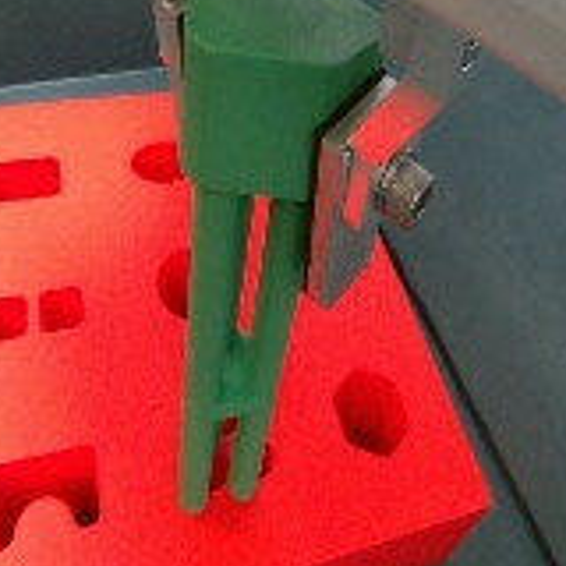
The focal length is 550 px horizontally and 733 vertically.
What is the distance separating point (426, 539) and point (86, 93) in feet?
1.06

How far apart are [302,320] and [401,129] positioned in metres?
0.17

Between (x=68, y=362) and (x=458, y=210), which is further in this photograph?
(x=458, y=210)

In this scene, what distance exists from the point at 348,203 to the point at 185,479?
108 mm

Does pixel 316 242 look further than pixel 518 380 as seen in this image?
No

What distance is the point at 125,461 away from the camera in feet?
0.71

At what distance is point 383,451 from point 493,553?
0.07 m

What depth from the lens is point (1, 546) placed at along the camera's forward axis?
8.31 inches

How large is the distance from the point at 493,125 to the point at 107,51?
0.905ft

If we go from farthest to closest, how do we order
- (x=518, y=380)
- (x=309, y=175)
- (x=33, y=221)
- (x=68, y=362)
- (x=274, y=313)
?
(x=518, y=380), (x=33, y=221), (x=68, y=362), (x=274, y=313), (x=309, y=175)

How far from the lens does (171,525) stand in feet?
0.68

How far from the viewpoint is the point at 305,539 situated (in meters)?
0.21

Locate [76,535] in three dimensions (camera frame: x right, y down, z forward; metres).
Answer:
(-0.077, 0.071, 0.197)

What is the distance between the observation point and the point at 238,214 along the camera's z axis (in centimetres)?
13.7

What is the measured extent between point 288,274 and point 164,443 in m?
0.10

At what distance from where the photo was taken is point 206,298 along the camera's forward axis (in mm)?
148

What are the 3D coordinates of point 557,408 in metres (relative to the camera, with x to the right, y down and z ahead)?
(0.143, 0.050, 0.296)

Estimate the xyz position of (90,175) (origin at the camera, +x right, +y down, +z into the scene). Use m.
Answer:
(-0.104, -0.044, 0.292)

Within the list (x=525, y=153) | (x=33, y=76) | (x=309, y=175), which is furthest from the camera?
(x=33, y=76)

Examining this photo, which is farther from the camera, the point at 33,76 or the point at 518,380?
the point at 33,76

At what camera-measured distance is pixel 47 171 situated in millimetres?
297

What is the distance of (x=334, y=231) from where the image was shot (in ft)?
0.40

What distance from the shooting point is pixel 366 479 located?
0.23 m
